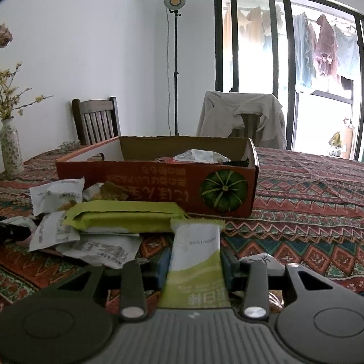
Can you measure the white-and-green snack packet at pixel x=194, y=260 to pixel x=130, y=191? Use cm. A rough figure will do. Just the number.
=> 20
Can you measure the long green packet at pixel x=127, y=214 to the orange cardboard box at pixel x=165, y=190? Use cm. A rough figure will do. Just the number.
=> 8
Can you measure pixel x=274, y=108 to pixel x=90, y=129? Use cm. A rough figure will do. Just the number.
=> 103
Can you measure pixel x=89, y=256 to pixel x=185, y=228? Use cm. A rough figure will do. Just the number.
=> 10
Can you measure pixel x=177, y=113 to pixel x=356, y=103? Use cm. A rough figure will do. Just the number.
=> 328
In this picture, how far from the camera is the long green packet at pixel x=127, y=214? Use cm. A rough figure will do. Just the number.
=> 21
